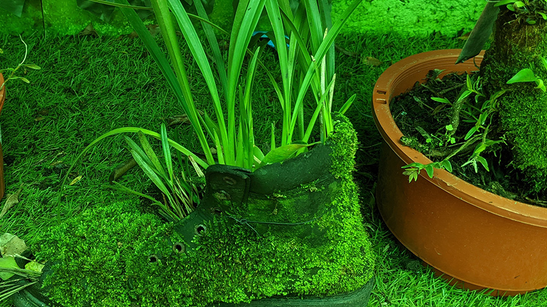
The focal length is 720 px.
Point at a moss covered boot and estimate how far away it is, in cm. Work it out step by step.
Pixel: (215, 254)
Edge pixels: (15, 302), (361, 221)
Span in pixels = √((361 − 15)² + (302 − 221)²) = 355 px
True span ≈ 29.3 cm
Depth = focal length × true span ÷ span in pixels = 720 × 29.3 ÷ 355 = 59.4 cm
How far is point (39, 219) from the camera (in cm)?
72.0
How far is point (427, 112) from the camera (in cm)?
67.6
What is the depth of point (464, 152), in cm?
63.5
